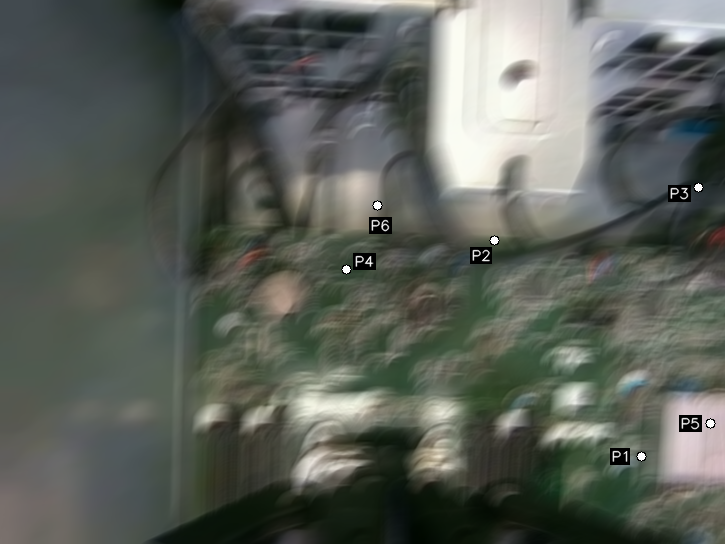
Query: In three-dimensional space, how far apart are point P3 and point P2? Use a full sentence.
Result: The straight-line distance between point P3 and point P2 is 8.2cm.
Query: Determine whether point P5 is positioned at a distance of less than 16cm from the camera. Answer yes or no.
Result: no
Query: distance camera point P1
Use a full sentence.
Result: Point P1 appears at a camera distance of 22.5cm.
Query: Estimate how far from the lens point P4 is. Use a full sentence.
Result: The z-distance from the camera to point P4 is 21.7cm.
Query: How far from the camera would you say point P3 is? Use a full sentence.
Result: Looking through the camera, point P3 is about 17.0cm away.
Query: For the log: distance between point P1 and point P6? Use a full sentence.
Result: The actual distance between point P1 and point P6 is close to 18.5cm.
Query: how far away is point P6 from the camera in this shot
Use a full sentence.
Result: The photo places point P6 at a depth of 23.0cm.
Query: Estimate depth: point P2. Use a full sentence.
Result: From the lens, point P2 is about 21.9cm away.
